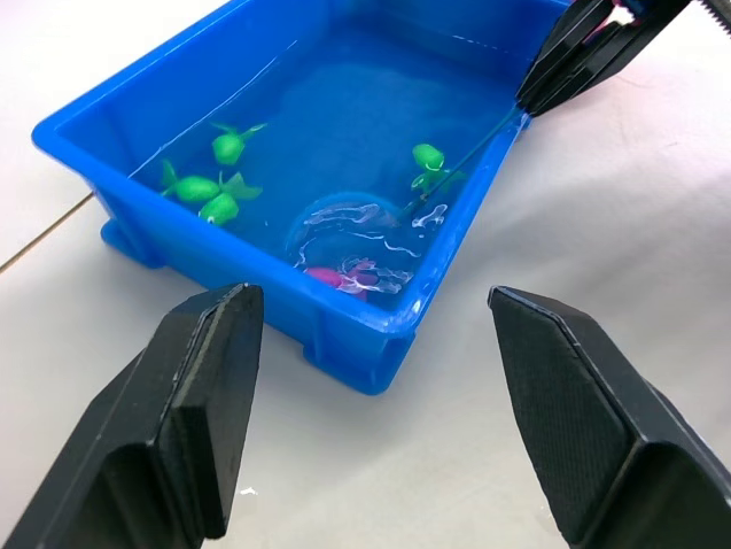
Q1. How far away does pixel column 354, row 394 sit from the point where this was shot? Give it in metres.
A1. Estimated at 0.197 m.

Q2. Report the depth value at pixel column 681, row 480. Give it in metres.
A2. 0.054 m from the camera.

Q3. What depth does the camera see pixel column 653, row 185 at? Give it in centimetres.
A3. About 28.8 cm from the camera.

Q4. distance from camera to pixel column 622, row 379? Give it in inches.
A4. Close to 2.4 in.

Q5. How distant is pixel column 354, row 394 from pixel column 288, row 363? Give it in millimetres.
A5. Best guess: 32 mm.

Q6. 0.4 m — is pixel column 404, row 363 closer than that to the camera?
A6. yes

